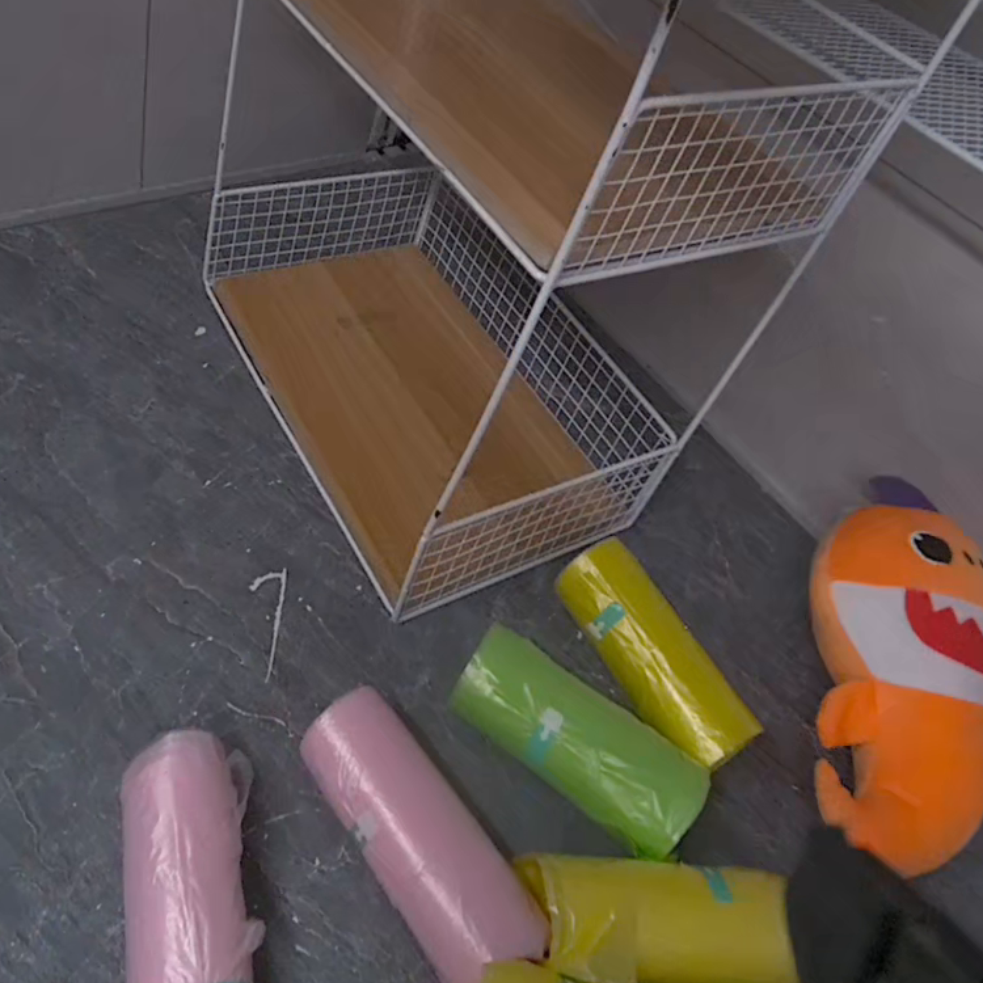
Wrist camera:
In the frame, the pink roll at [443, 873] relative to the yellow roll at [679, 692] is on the left.
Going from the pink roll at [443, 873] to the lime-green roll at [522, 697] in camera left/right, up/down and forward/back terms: 45 millimetres to the right, 52 millimetres up and 65 millimetres forward.
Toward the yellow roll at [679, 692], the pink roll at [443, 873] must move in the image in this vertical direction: up.
